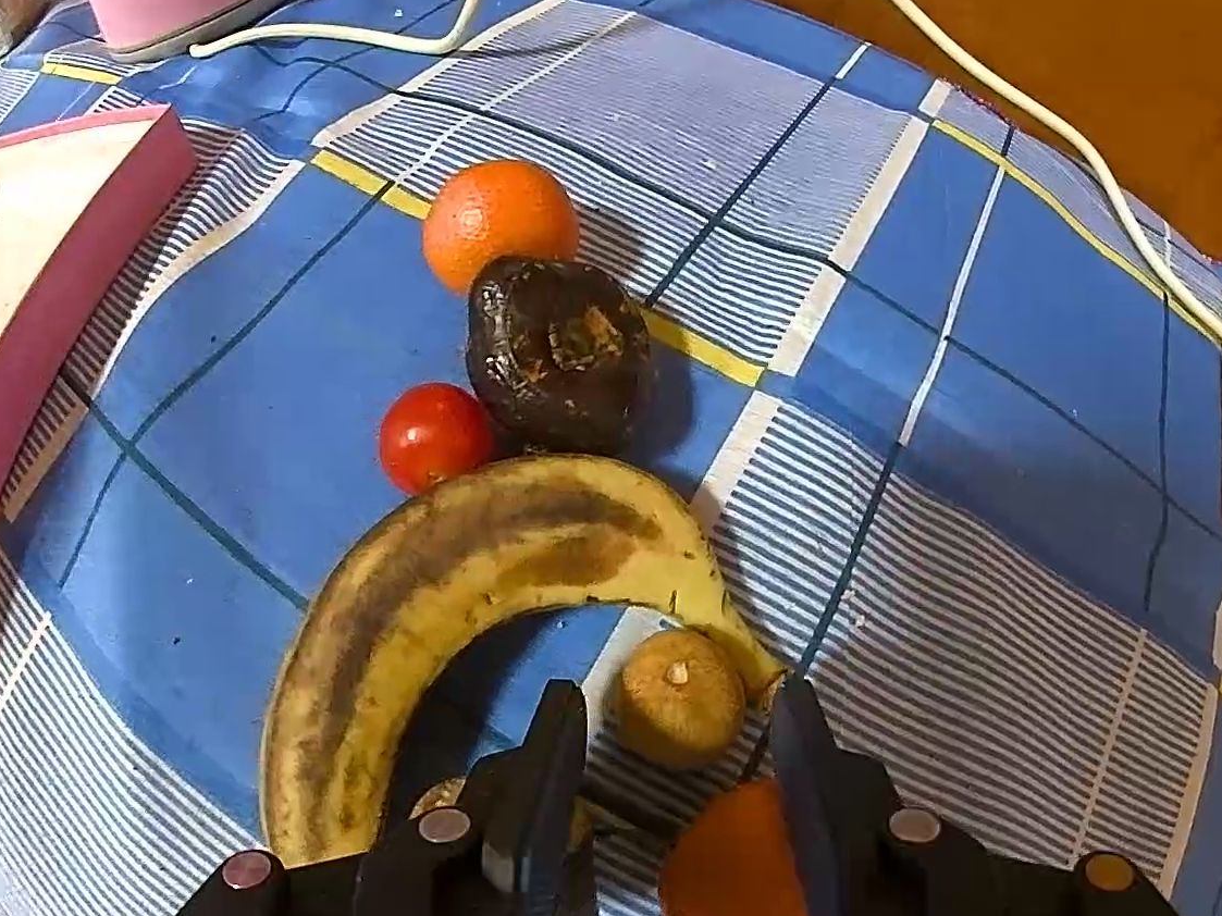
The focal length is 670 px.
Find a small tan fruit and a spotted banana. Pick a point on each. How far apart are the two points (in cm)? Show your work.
Small tan fruit: at (678, 708), depth ≈ 12.6 cm
Spotted banana: at (431, 610), depth ≈ 11.7 cm
Offset across the image ≈ 5.0 cm
Depth offset = 12.6 - 11.7 = 0.9 cm
Distance = √(offset across the image² + depth offset²) = √(5.0² + 0.9²) = 5.1 cm
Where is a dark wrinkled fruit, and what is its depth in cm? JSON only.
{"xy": [562, 371], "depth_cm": 13.6}
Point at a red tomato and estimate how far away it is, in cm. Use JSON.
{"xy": [433, 436], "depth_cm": 13.3}
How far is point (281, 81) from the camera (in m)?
0.19
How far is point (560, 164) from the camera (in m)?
0.19
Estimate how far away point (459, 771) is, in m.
0.13
